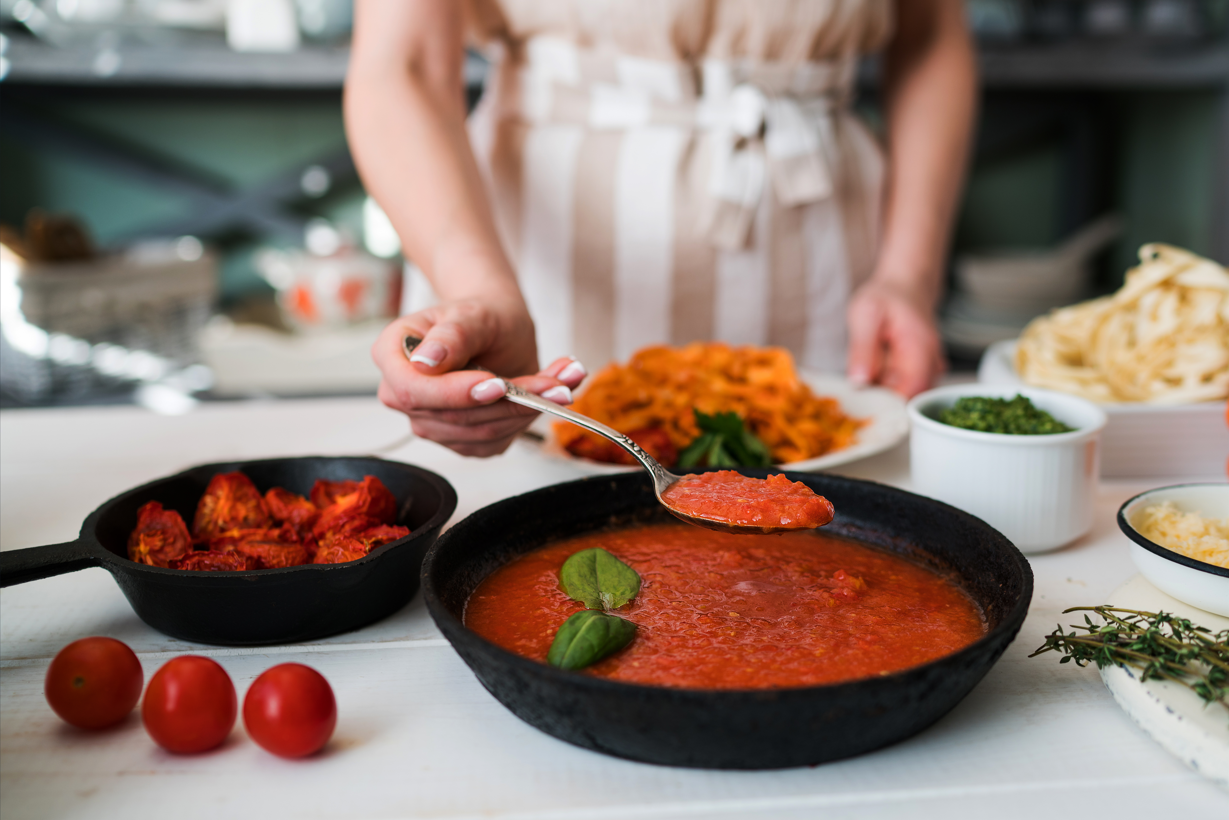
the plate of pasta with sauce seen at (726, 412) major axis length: 231 mm
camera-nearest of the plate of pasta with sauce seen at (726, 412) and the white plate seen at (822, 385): the plate of pasta with sauce
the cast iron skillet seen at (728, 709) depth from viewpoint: 494 mm
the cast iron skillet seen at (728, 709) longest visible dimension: 227 mm
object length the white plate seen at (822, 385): 235 mm
